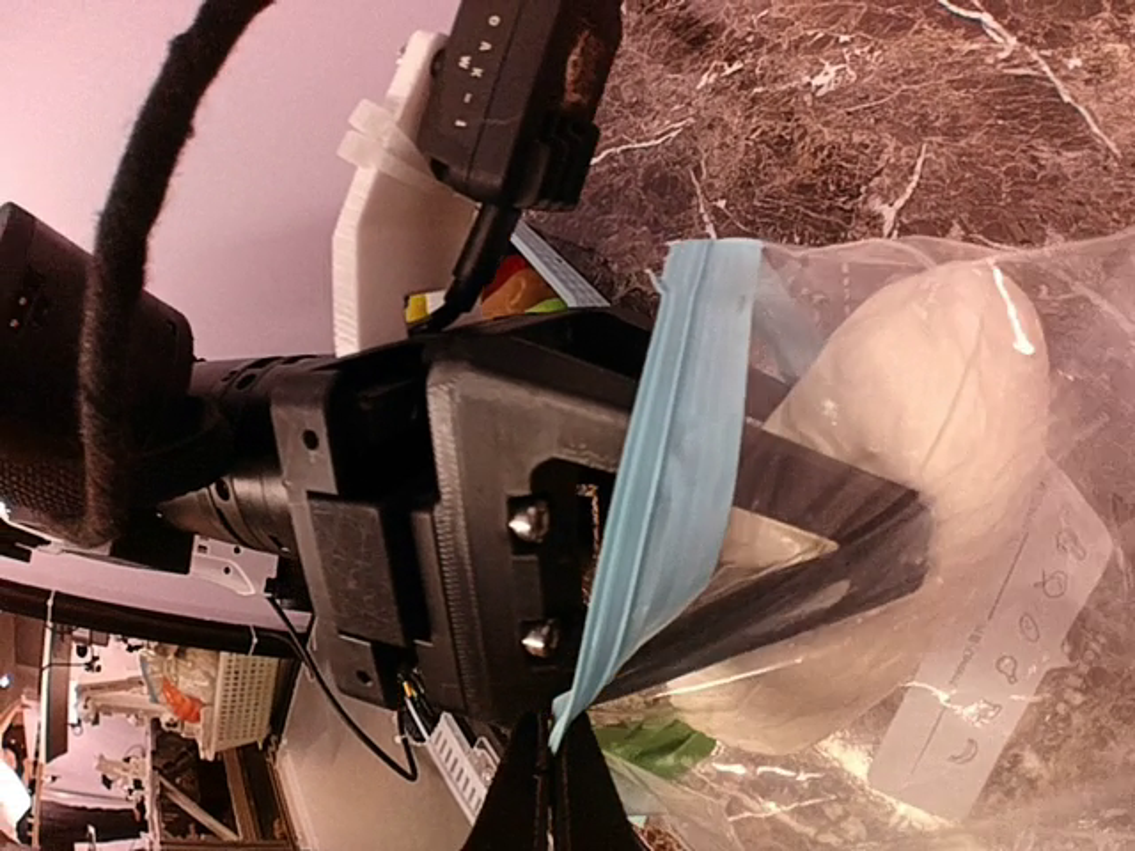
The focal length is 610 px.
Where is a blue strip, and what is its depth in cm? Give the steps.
Pixel: (681, 410)
Edges: (613, 484), (729, 513)
Span in pixels = √((729 - 613)² + (513 - 484)²) = 120 px
Physical span ≈ 1.7 cm
Distance = focal length · physical span / span in pixels = 610 · 1.7 / 120 = 8.6 cm
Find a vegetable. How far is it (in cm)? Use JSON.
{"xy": [923, 392], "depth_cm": 8.2}
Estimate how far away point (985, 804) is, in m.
0.166
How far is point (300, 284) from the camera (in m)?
0.612
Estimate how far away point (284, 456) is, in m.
0.091
